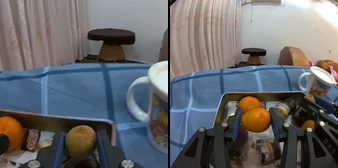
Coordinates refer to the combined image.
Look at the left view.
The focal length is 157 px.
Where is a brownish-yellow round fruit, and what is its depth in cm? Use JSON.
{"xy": [81, 141], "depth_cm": 11.0}
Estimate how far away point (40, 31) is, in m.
1.558
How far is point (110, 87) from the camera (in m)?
0.248
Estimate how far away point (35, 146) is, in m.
0.200
